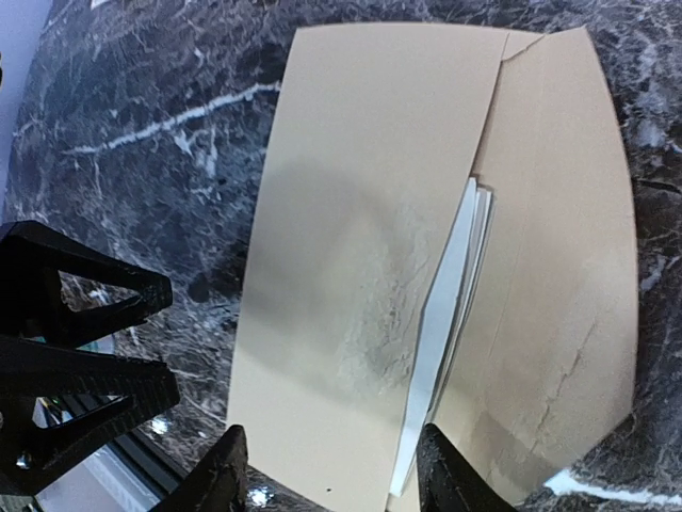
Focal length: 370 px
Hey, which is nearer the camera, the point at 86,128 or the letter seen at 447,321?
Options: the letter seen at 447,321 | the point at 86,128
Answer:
the letter seen at 447,321
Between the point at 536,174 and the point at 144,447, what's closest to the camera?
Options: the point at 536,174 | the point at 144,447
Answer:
the point at 536,174
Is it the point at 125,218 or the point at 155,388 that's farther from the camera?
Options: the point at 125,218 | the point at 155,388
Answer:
the point at 125,218
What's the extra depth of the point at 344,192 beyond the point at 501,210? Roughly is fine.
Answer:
3 centimeters
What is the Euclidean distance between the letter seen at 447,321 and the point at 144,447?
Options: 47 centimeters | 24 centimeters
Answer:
24 centimeters
